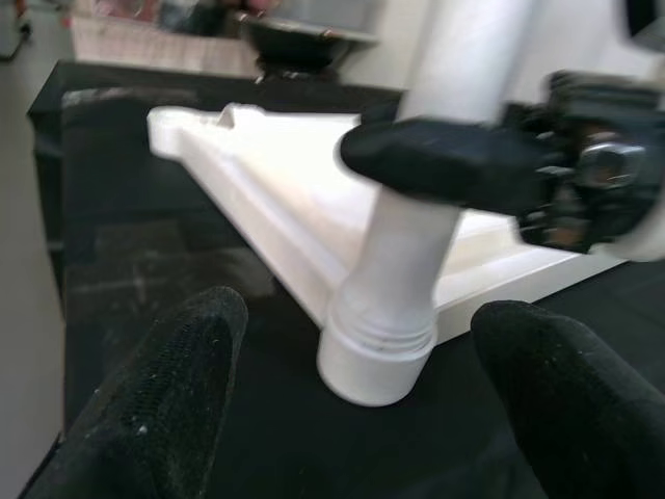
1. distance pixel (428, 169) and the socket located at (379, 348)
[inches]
That's roughly 3.5 in.
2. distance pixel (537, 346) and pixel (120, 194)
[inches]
That's roughly 12.2 in.
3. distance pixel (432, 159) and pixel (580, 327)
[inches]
That's roughly 2.1 in.
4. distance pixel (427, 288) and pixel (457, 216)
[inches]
That's roughly 1.3 in.
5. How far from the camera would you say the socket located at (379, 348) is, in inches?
6.8 in or so.
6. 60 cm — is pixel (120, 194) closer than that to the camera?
yes
